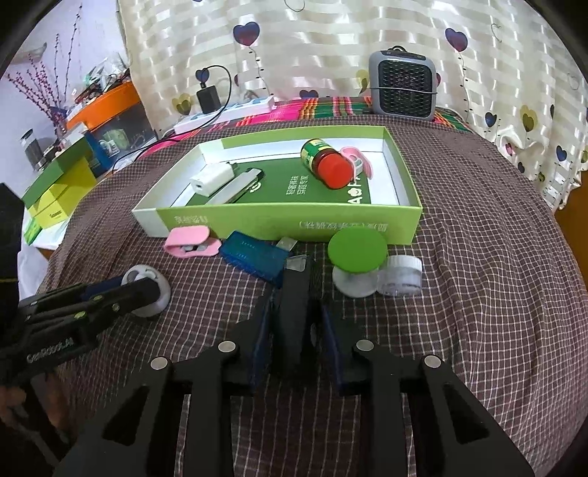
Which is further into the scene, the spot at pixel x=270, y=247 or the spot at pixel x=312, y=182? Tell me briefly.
That would be the spot at pixel x=312, y=182.
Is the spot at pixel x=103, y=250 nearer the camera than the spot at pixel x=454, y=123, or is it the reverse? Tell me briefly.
The spot at pixel x=103, y=250 is in front.
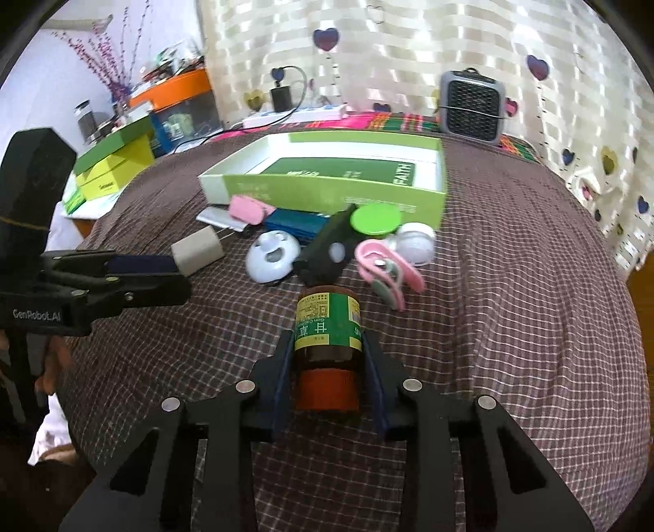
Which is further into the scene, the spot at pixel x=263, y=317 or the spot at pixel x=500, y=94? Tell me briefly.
That would be the spot at pixel x=500, y=94.
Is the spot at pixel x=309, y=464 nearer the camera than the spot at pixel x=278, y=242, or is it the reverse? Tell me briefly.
The spot at pixel x=309, y=464 is in front.
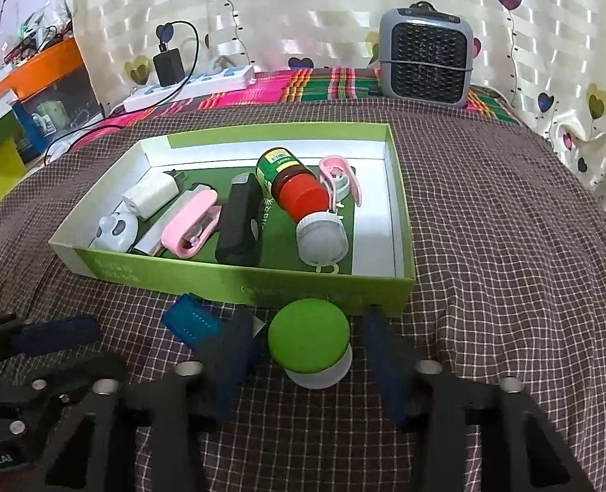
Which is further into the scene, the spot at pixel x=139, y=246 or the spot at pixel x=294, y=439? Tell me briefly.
That would be the spot at pixel x=139, y=246.
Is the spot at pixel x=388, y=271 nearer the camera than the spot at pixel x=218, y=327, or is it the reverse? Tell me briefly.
The spot at pixel x=218, y=327 is in front.
